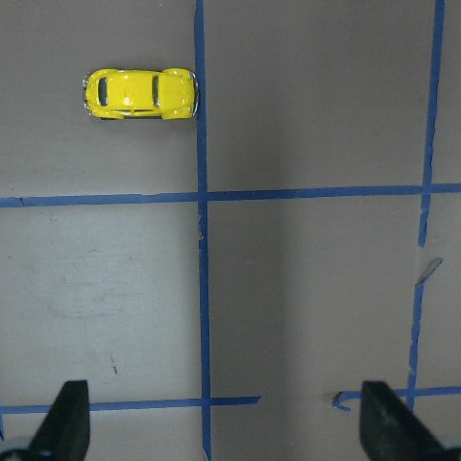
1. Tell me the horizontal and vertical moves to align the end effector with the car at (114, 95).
left: 8.2 centimeters, then up: 16.0 centimeters
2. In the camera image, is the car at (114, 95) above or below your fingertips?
above
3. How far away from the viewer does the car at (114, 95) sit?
~42.9 centimeters
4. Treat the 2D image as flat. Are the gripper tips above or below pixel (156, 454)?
above
